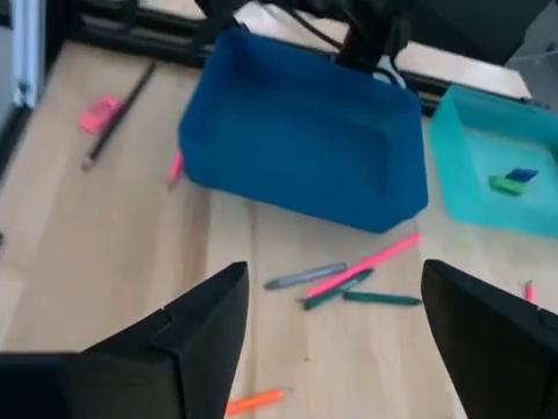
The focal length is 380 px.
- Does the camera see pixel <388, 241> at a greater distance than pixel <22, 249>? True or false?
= True.
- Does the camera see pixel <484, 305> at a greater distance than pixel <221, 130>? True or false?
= False.
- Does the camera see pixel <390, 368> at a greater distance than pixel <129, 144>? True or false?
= False.
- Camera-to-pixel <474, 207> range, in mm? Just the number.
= 441
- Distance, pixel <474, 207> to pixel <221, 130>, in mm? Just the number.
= 316
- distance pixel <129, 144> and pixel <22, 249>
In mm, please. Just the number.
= 140
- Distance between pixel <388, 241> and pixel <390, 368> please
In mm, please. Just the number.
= 136
